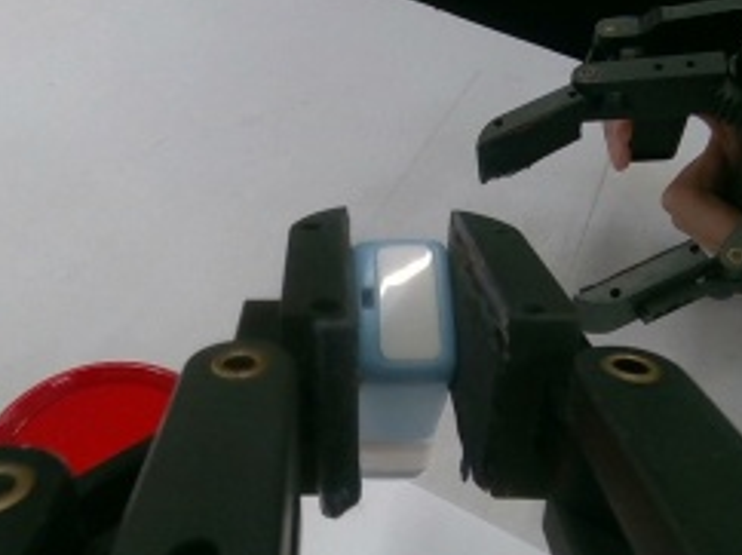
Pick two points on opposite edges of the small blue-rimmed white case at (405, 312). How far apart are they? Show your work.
True size ≈ 3.6 cm
Edge pixels: (404, 240), (408, 442)
Apparent size = √((408 − 404)² + (442 − 240)²) = 202 px
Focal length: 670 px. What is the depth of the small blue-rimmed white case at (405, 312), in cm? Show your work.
Depth = focal length × true size ÷ apparent size = 670 × 3.6 ÷ 202 = 11.9 cm
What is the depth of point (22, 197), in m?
0.283
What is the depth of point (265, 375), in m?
0.078
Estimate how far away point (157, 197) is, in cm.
29.8
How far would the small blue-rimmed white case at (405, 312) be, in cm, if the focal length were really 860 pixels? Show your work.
Depth = focal length × true size ÷ apparent size = 860 × 3.6 ÷ 202 = 15.3 cm
